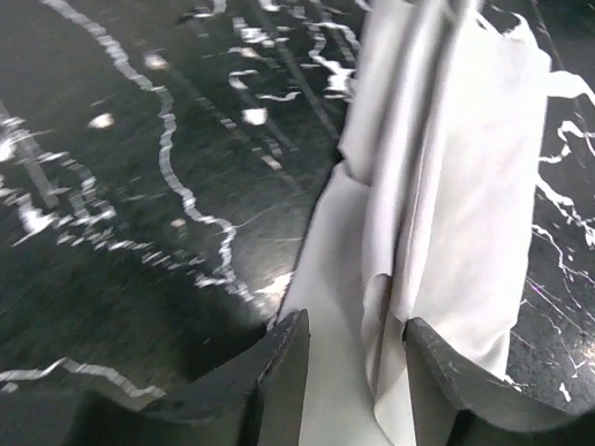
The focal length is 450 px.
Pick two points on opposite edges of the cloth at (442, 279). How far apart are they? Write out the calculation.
Real span ≈ 8.4 cm
Edges: (303, 249), (520, 296)
Apparent span = √((520 − 303)² + (296 − 249)²) = 222 px
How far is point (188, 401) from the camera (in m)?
0.075
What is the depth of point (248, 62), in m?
0.159
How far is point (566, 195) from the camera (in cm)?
19.8
